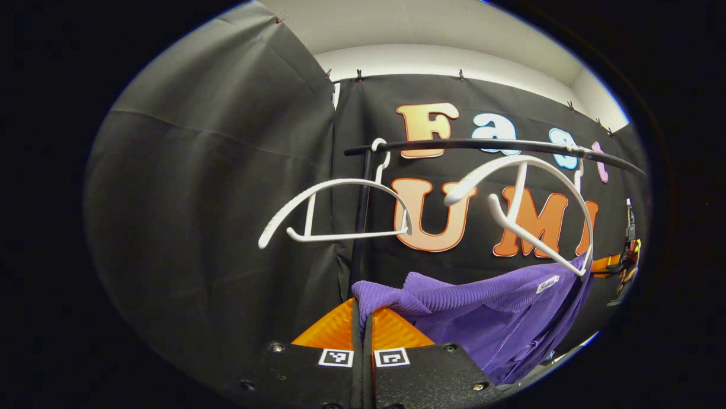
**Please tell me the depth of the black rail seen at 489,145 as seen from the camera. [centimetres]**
20.3

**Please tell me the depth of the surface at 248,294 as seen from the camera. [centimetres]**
34.3

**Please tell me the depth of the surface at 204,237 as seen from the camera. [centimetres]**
25.9

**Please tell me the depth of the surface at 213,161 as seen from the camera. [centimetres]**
27.7

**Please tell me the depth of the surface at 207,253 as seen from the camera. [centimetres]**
26.1

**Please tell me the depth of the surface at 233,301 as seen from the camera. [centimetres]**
29.4

